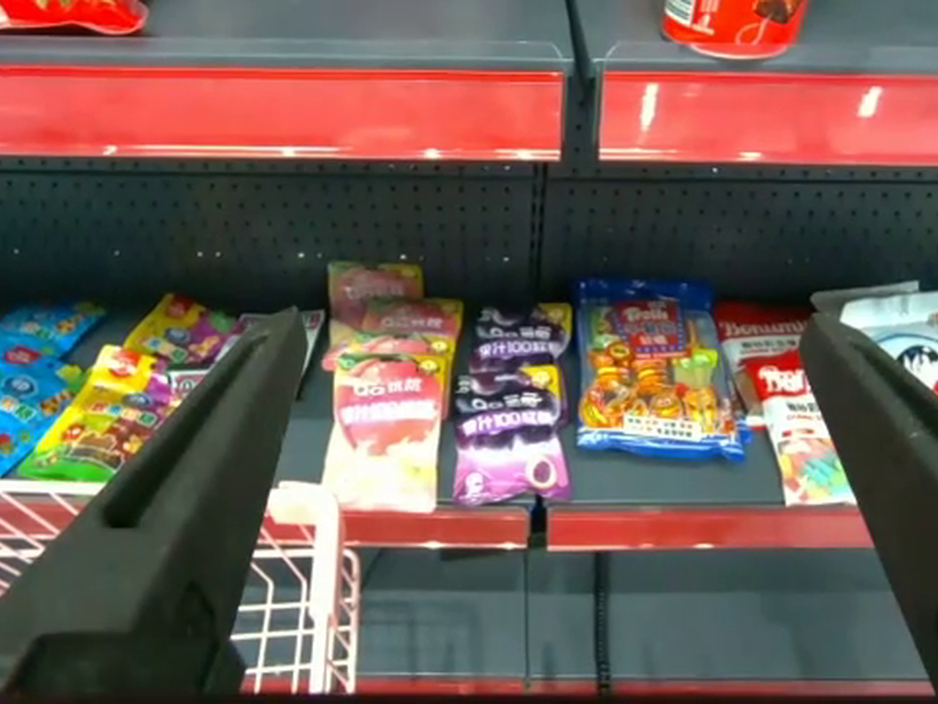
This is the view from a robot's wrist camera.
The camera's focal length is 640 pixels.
<question>How much is the width of the blue packet @ [655, 380]?</question>
<answer>15.5 cm</answer>
<question>Estimate the distance between the camera and the blue packet @ [655, 380].</question>
<answer>65.6 cm</answer>
<question>Depth to the white packet @ [911, 323], please.</question>
<answer>69.6 cm</answer>
<question>From the blue packet @ [655, 380], how far is the white packet @ [911, 323]?</question>
<answer>29.9 cm</answer>
